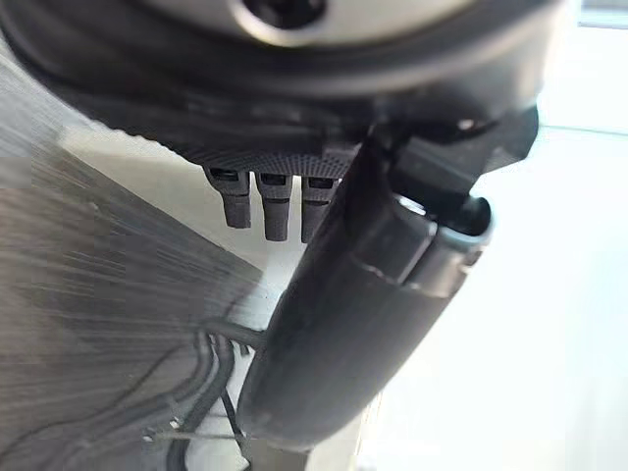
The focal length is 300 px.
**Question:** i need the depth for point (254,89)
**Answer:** 0.046 m

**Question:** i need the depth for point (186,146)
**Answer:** 0.062 m

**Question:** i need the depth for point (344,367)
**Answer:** 0.069 m

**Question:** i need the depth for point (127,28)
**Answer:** 0.037 m

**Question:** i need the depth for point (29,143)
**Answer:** 0.592 m

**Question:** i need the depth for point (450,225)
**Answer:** 0.058 m

